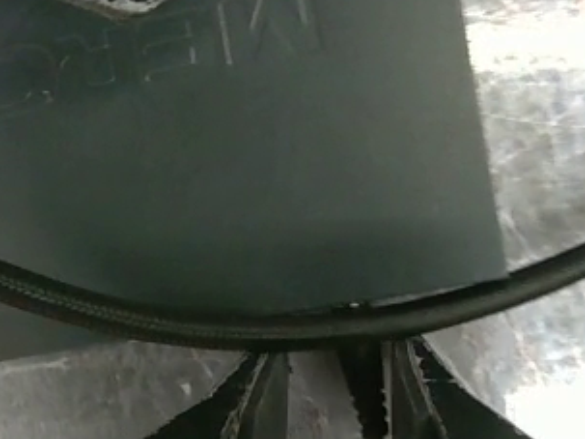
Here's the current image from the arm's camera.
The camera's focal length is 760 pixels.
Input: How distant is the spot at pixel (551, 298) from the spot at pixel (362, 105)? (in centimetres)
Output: Straight line: 5.7cm.
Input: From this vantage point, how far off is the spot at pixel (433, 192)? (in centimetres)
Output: Close to 12.6cm.
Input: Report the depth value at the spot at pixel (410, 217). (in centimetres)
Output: Its depth is about 12.7cm.
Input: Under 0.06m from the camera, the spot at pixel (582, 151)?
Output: No.
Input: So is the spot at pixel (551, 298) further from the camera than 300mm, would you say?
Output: No.
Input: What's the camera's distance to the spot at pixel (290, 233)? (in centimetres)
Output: 13.1cm.
